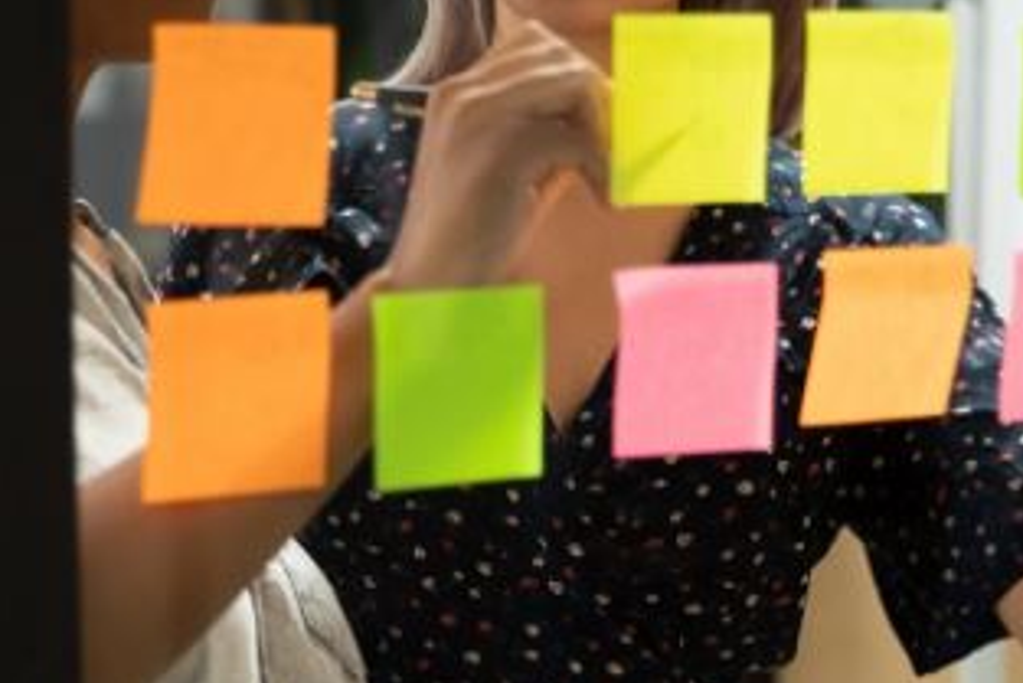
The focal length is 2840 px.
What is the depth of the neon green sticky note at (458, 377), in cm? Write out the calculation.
Opposite edges: (462, 289), (462, 487)
Physical size ≈ 8.6 cm
Size in pixels = 487 − 289 = 198 px
Depth = focal length × physical size ÷ size in pixels = 2840 × 8.6 ÷ 198 = 123.4 cm
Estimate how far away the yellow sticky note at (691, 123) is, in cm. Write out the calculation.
Opposite edges: (690, 14), (690, 208)
Physical size ≈ 8.9 cm
Size in pixels = 208 − 14 = 194 px
Depth = focal length × physical size ÷ size in pixels = 2840 × 8.9 ÷ 194 = 130.3 cm
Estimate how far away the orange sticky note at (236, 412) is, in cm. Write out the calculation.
Opposite edges: (234, 297), (234, 499)
Physical size ≈ 8.5 cm
Size in pixels = 499 − 297 = 202 px
Depth = focal length × physical size ÷ size in pixels = 2840 × 8.5 ÷ 202 = 119.5 cm
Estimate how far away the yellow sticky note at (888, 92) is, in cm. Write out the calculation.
Opposite edges: (877, 10), (877, 195)
Physical size ≈ 8.8 cm
Size in pixels = 195 − 10 = 185 px
Depth = focal length × physical size ÷ size in pixels = 2840 × 8.8 ÷ 185 = 135.1 cm
